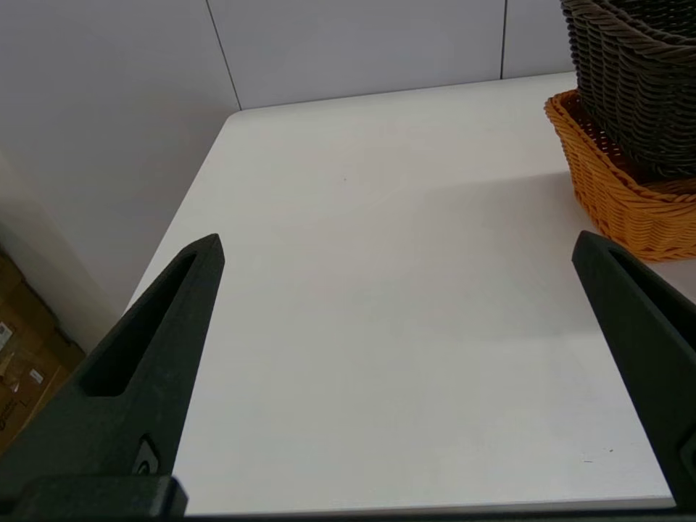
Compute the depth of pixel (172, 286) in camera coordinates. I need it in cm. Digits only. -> 10.0
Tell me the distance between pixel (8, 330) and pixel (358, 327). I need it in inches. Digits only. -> 32.3
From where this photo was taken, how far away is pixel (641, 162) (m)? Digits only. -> 0.344
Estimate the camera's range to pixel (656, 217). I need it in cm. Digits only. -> 32.4
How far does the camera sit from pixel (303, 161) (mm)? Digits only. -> 565
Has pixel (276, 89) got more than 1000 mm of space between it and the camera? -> No.
